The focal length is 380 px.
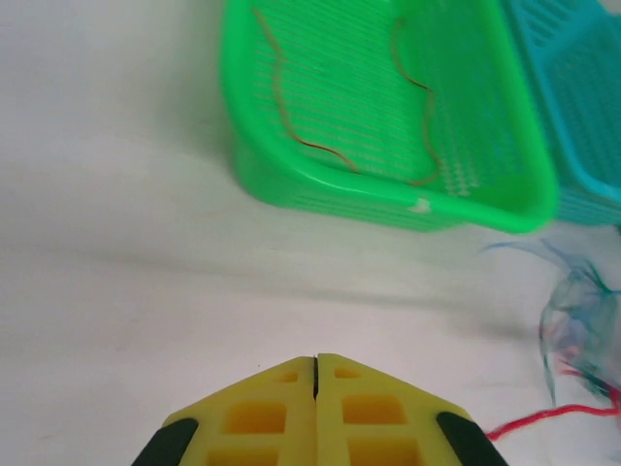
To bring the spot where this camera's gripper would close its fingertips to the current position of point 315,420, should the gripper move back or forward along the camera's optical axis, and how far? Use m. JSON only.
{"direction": "back", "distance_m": 0.031}

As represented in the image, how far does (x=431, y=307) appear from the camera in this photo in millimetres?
318

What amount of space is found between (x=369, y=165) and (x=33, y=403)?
281 mm

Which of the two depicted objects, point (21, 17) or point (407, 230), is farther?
point (407, 230)

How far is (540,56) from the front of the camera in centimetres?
57.7

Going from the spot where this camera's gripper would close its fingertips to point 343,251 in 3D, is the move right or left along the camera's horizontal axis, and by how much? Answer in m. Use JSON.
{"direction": "right", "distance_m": 0.024}

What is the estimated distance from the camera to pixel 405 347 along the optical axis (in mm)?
291

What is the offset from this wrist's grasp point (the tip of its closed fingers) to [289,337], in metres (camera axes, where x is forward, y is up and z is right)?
(0.158, -0.034, -0.016)

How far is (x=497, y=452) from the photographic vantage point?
54 millimetres

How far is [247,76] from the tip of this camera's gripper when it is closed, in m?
0.152

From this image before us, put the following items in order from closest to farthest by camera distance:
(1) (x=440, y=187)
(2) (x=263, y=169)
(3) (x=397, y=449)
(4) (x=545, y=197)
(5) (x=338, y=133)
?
(3) (x=397, y=449)
(2) (x=263, y=169)
(4) (x=545, y=197)
(5) (x=338, y=133)
(1) (x=440, y=187)

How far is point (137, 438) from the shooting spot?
193 millimetres

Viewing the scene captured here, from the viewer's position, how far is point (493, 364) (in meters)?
0.326

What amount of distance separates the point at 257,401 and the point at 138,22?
0.312 metres

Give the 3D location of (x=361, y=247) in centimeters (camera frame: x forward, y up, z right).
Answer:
(30.6, -1.2, 4.0)

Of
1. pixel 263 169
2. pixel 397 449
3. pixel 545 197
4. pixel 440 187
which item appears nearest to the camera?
pixel 397 449

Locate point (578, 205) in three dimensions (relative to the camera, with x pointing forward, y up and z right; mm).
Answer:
(383, 28, 272)

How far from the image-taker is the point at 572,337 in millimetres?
393

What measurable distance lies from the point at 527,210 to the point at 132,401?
0.279 meters

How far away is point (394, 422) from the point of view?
0.234 ft

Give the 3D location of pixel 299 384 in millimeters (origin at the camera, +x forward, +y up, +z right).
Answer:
(75, -30, -2)

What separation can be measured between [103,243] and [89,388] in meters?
0.079

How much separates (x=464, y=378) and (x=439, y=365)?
0.090 ft

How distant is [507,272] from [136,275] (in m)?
0.340

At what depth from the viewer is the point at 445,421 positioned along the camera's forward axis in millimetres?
61

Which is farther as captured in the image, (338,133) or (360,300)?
(338,133)

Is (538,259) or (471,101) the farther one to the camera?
(538,259)
